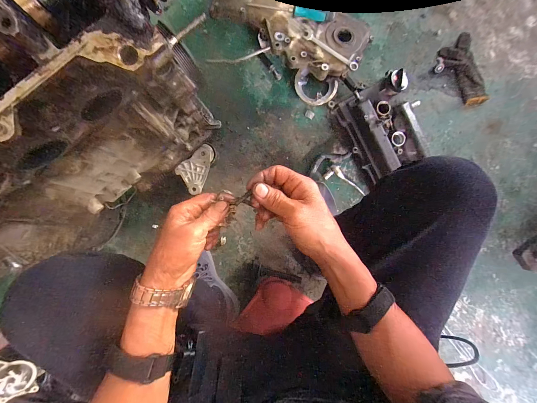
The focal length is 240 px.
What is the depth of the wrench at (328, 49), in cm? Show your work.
Edge pixels: (305, 32), (358, 68)
Actual size across the view ≈ 16.5 cm
Size in the image = √((358 - 305)² + (68 - 32)²) = 64 px
Distance from the camera = focal length · actual size / size in the image = 240 · 16.5 / 64 = 61.9 cm
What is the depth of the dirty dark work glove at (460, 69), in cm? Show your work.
Edge pixels: (459, 34), (480, 104)
Actual size across the view ≈ 20.8 cm
Size in the image = √((480 - 459)² + (104 - 34)²) = 73 px
Distance from the camera = focal length · actual size / size in the image = 240 · 20.8 / 73 = 68.4 cm
